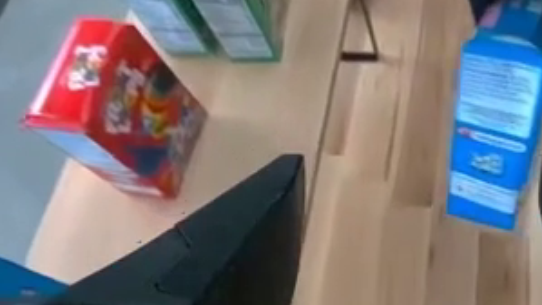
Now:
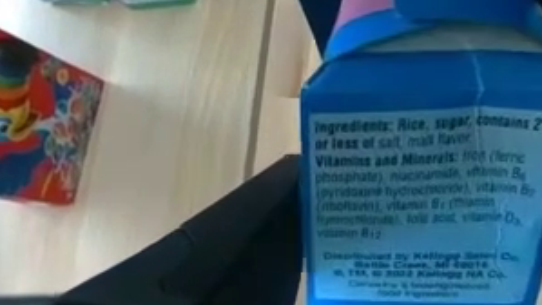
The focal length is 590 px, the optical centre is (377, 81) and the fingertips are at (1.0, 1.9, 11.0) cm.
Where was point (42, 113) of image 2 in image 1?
[172, 122]
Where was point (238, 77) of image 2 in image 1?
[306, 119]
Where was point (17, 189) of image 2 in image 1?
[149, 173]
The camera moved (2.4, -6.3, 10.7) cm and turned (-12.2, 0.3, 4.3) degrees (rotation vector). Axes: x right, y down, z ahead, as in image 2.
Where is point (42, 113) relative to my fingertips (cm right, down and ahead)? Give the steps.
In image 1: (172, 122)
Lens distortion: small
With the camera's turn undone = (172, 122) rotated by (12.2, -0.3, -4.3) degrees = (166, 11)
Parallax in x = 166 - 42 = 124 px
Pixels from centre = 166 - 377 = -211 px
Depth = (focal length * move right - pixels from centre * move ahead) / parallax = (590 * 2.4 - (-211) * 10.7) / 124 = (1416 - (-2257.7)) / 124 = 3673.7 / 124 = 29.6 cm
Right of the camera = (x - centre x) * depth / focal length = (42 - 377) * 29.6 / 590 = -16.8 cm
Down from the camera = (y - centre y) * depth / focal length = (113 - 81) * 29.6 / 590 = 1.6 cm
Offset = (right, down, depth) - fingertips = (-16.8, 1.6, 29.6) - (1.0, 1.9, 11.0) = (-17.8, -0.3, 18.6) cm
Between the fingers? no
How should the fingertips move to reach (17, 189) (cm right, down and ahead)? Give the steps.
In image 1: (149, 173)
Lens distortion: small
With the camera's turn undone = (149, 173) rotated by (12.2, -0.3, -4.3) degrees = (151, 64)
Parallax in x = 151 - 17 = 134 px
Pixels from centre = 151 - 377 = -226 px
Depth = (focal length * move right - pixels from centre * move ahead) / parallax = (590 * 2.4 - (-226) * 10.7) / 134 = (1416 - (-2418.2)) / 134 = 3834.2 / 134 = 28.6 cm
Right of the camera ≈ -17.6 cm
Down from the camera ≈ 5.3 cm
Offset = (right, down, depth) - fingertips = (-17.6, 5.3, 28.6) - (1.0, 1.9, 11.0) = (-18.6, 3.4, 17.6) cm
Between the fingers? no
